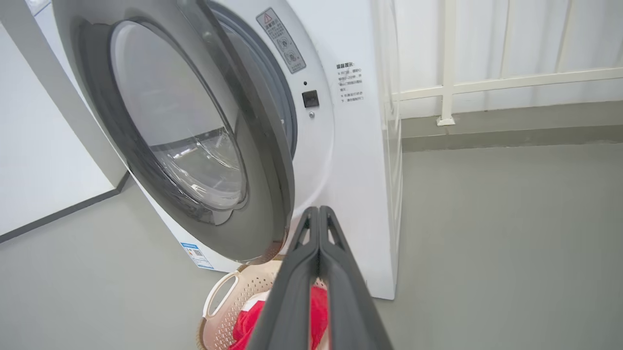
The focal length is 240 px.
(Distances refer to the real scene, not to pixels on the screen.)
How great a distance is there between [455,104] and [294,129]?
1030 millimetres

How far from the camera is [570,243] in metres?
0.514

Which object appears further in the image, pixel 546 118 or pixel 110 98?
pixel 546 118

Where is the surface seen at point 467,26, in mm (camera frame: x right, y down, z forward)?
(605, -567, 879)

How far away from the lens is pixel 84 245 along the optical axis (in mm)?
1063

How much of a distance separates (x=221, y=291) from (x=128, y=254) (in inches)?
21.47

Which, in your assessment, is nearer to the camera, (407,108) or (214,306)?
(214,306)

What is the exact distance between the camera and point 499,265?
519 millimetres

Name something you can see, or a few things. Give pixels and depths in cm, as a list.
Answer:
- door (194, 145): 48.4 cm
- basket (224, 301): 48.3 cm

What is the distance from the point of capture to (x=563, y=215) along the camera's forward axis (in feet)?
1.898

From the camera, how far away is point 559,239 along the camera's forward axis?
1.741 ft

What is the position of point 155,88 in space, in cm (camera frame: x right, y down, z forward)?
(-26.7, -15.0, 41.0)

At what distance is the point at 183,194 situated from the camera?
0.494 metres

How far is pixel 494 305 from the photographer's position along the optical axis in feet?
1.484

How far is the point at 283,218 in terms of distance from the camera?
0.270 m

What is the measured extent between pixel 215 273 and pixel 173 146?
420mm

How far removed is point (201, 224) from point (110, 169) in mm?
1444

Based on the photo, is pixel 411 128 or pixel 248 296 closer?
pixel 248 296
